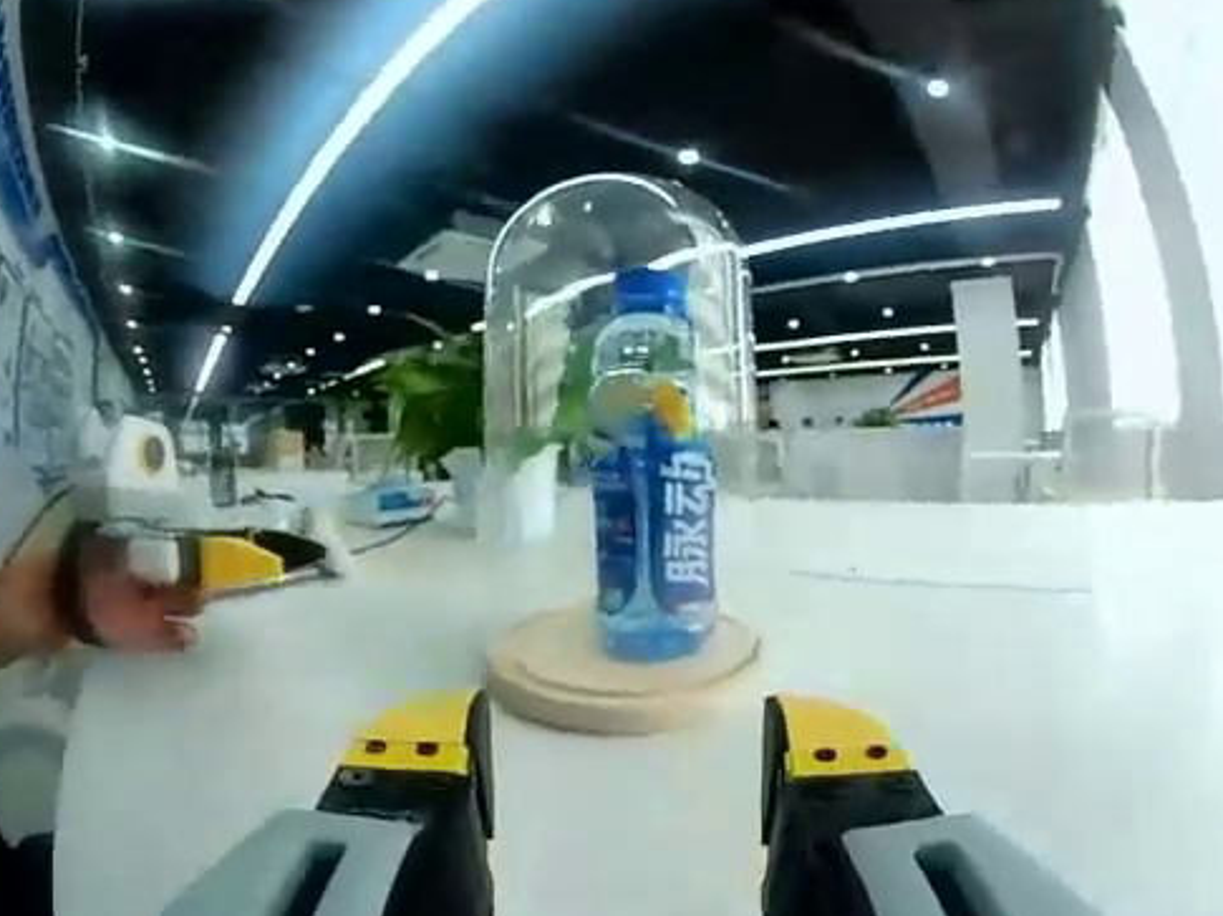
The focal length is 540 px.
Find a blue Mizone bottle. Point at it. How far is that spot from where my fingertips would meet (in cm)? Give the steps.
Where the fingertips would meet: at (673, 658), depth ≈ 12.8 cm
Blue Mizone bottle: at (654, 463), depth ≈ 26.4 cm
Forward = object depth - fingertip depth = 26.4 - 12.8 = 13.6 cm
Right of the fingertips ≈ 0.1 cm
Down from the fingertips ≈ -4.4 cm
Straight-line distance = √(forward² + right² + down²) = √(13.6² + 0.1² + (-4.4)²) = 14.3 cm
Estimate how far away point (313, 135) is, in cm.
239.8
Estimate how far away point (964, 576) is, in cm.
41.5
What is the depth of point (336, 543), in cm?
51.1
